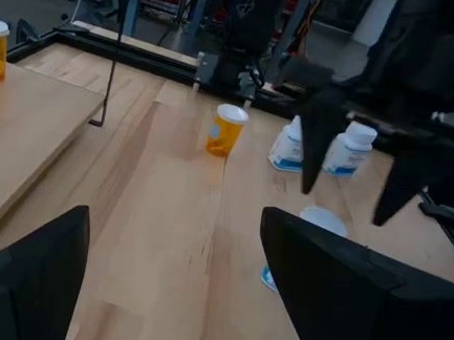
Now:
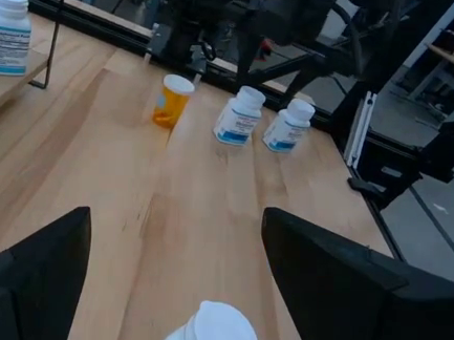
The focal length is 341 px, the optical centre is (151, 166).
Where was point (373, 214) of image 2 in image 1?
[453, 241]
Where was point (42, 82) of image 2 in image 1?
[99, 120]
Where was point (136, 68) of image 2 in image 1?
[186, 98]
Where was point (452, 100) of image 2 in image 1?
out of view
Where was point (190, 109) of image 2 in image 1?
[243, 137]
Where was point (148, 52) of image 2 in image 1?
[196, 82]
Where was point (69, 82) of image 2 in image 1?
[124, 117]
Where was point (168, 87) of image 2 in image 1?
[222, 117]
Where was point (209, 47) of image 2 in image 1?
[256, 73]
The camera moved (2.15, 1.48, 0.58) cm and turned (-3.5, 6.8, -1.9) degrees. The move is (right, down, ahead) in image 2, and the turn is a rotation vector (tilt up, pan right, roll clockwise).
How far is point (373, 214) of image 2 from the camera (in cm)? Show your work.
Same point in image 1: (453, 241)
Lens distortion: too large to triangulate
Depth ≈ 52.4 cm
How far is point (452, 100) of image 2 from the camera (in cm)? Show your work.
Same point in image 1: out of view, so can't triangulate
Depth ≈ 398.6 cm
